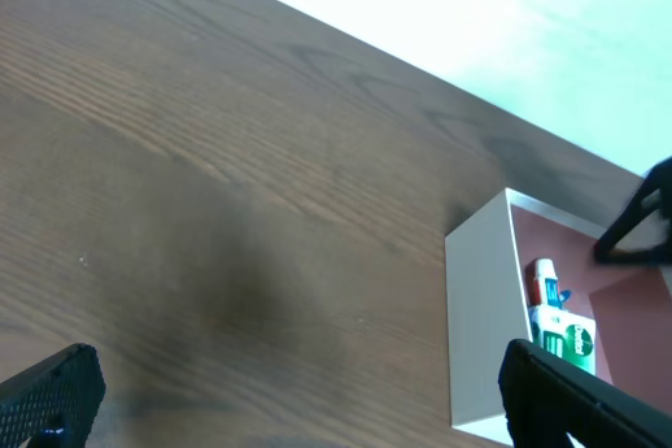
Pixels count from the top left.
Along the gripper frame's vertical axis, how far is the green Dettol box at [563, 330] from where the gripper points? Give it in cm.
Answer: 18.3 down
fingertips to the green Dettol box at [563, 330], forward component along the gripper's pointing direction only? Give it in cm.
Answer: 21.8
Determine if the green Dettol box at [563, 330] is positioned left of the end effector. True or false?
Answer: false
